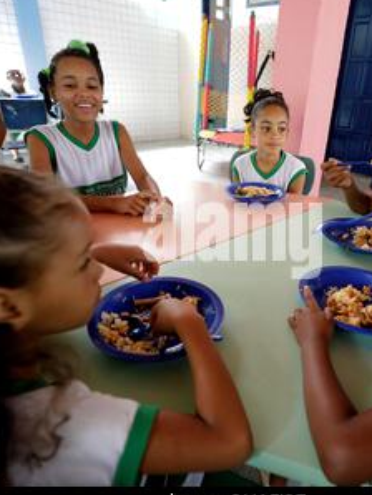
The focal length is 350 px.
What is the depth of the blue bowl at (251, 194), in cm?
158.4
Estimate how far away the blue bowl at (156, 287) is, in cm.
80.3
